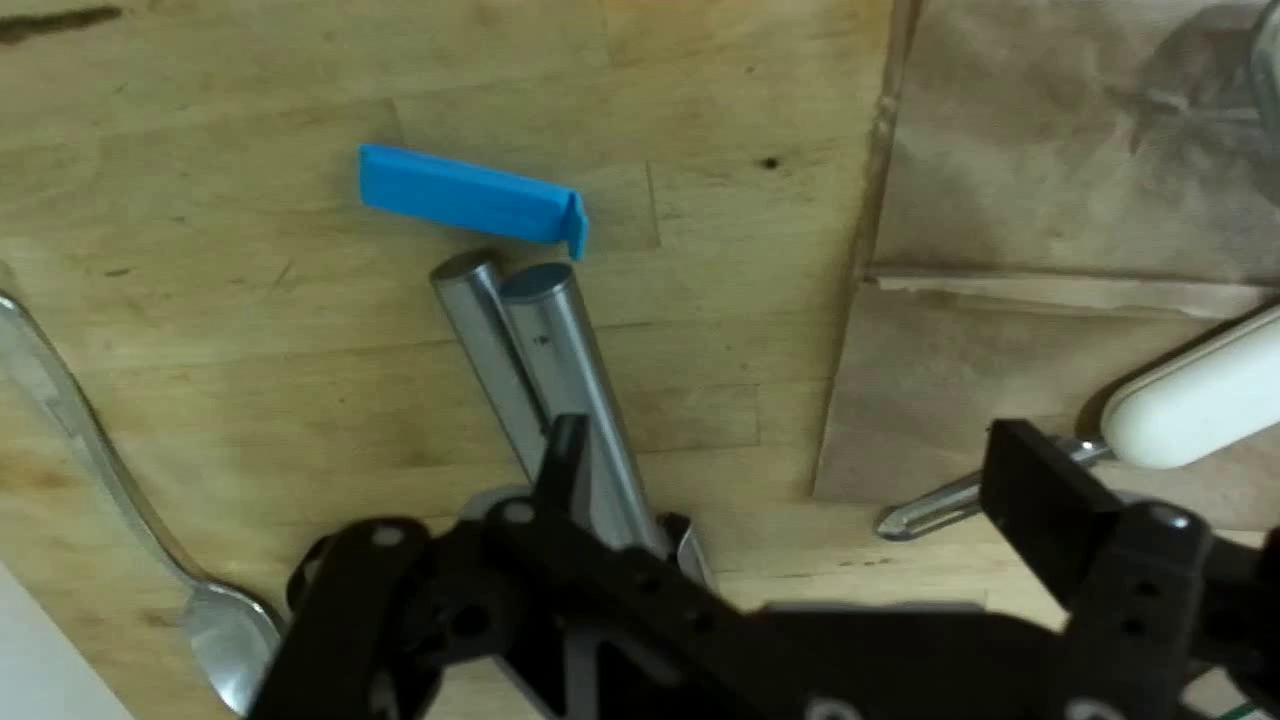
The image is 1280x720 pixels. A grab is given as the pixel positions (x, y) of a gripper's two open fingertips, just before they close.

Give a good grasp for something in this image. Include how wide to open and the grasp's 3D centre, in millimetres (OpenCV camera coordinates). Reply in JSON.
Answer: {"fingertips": [[905, 357], [985, 183]], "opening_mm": 51, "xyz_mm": [77, -22, 190]}

